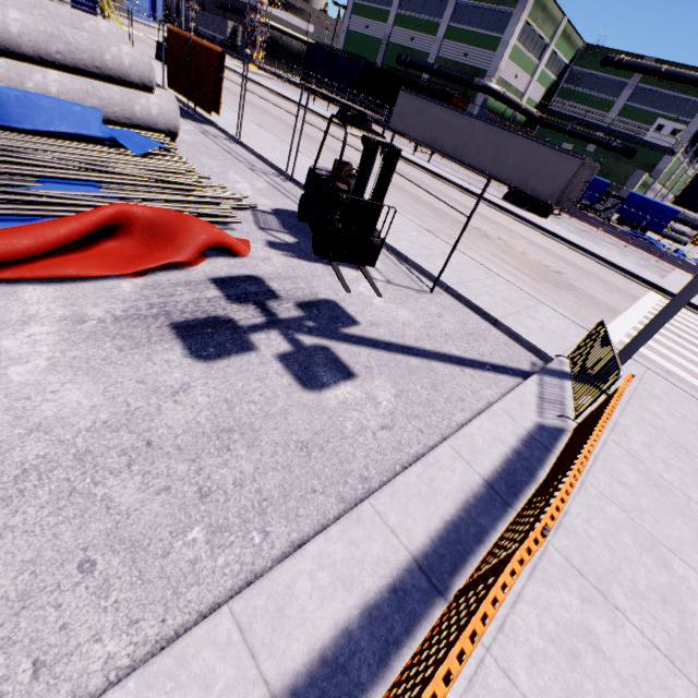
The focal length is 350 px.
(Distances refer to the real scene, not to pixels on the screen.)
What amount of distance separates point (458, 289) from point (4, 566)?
7397 mm

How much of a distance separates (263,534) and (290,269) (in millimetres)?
4416

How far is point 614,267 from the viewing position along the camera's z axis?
54.6 ft

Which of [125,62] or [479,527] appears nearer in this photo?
[479,527]

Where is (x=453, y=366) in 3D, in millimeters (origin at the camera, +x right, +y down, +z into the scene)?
(1576, 272, 5281)

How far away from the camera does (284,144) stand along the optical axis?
13.6 m

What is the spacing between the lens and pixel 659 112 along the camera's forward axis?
3906cm

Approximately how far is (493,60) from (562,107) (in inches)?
526

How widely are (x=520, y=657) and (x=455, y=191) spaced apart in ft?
70.9

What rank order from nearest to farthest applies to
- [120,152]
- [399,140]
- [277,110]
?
[120,152]
[277,110]
[399,140]

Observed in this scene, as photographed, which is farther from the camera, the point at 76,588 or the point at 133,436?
the point at 133,436

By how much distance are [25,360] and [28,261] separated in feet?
4.92

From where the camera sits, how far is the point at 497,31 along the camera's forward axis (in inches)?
1369

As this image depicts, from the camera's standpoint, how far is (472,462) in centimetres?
368

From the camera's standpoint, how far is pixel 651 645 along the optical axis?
9.07 ft

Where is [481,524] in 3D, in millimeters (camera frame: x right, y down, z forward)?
(1189, 1570, 3131)

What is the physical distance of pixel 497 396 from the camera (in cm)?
505

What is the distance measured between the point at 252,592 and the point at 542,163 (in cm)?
2582

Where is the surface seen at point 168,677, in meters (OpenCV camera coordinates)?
(-0.94, 1.71, 1.81)

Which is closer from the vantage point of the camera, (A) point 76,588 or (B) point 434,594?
(A) point 76,588

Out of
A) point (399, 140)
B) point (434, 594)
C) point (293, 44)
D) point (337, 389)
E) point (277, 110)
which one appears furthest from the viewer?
point (293, 44)

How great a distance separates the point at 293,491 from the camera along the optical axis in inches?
117

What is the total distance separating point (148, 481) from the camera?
2.66 meters
